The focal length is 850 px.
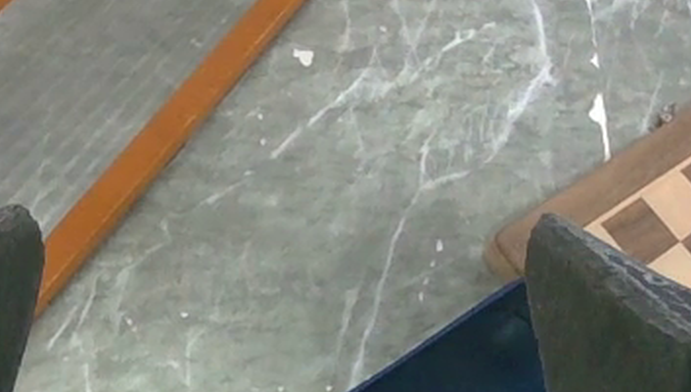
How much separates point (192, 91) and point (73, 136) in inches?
2.73

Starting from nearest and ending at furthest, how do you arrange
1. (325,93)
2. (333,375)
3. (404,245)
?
(333,375), (404,245), (325,93)

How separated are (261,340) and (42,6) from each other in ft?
0.77

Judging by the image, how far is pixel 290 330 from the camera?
0.42 m

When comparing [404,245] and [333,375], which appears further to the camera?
[404,245]

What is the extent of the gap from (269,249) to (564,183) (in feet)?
0.56

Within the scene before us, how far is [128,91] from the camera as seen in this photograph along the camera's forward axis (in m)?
0.47

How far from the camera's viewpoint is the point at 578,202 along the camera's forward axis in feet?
1.48

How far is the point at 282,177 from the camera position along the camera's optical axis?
0.46 meters

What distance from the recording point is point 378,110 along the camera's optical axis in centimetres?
48.5

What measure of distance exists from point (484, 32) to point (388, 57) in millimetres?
65

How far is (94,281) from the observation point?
1.381 feet

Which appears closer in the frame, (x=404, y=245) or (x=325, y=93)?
(x=404, y=245)

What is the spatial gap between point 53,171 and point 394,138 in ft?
0.61

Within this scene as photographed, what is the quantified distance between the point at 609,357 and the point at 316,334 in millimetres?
324

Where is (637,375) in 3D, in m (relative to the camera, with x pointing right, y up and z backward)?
(0.034, -0.020, -0.100)

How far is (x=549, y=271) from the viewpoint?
13.5 centimetres

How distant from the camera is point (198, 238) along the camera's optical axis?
43.8 cm

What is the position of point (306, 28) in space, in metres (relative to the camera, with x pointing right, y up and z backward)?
(-0.024, 0.101, -0.502)

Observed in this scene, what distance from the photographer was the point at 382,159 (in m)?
0.47

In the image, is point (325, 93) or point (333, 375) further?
point (325, 93)

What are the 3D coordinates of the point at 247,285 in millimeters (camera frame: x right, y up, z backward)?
(-50, -44, -431)

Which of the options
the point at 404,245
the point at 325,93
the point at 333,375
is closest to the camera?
the point at 333,375
